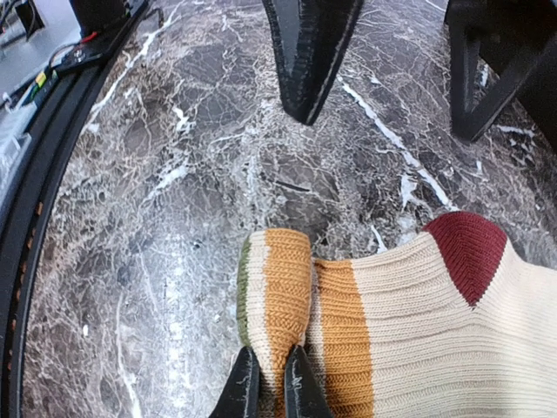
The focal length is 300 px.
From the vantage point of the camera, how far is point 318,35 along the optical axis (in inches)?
2.55

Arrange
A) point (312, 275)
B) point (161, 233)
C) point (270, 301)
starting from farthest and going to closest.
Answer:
point (161, 233), point (312, 275), point (270, 301)

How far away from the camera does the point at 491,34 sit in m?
0.100

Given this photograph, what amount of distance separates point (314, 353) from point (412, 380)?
0.037m

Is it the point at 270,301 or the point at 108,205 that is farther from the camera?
the point at 108,205

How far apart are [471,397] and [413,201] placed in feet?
0.307

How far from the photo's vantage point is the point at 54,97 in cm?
22.2

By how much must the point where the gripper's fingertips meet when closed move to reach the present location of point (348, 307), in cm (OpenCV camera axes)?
(2.8, -1.6, 0.8)

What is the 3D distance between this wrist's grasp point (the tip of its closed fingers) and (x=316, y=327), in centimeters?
1.9

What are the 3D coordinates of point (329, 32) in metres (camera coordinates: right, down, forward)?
(0.015, -0.044, 0.064)

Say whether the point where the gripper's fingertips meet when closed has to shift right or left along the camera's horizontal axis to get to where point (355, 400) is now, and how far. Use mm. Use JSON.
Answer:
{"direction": "right", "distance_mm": 28}

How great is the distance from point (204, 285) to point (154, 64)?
20.6cm

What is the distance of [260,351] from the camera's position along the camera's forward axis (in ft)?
0.267

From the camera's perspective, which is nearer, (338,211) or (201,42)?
(338,211)

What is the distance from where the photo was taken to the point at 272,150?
159mm

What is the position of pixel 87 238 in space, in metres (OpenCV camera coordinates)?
(-0.097, 0.015, 0.137)

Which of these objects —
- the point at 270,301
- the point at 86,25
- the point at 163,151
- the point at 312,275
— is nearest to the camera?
the point at 270,301

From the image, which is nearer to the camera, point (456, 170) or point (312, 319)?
point (312, 319)

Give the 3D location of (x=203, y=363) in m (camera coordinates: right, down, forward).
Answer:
(-0.026, 0.060, 0.103)

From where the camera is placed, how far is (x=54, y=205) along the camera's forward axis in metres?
0.151

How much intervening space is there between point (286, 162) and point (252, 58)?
115 millimetres

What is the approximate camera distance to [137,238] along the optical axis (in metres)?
0.135

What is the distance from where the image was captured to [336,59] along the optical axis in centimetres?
7.0

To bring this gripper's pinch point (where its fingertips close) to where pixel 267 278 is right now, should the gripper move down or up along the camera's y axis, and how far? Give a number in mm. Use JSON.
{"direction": "up", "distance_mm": 30}

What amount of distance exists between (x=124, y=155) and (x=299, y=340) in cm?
14.7

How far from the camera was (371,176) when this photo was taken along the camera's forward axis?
0.145 m

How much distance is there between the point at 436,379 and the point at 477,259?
5.1 centimetres
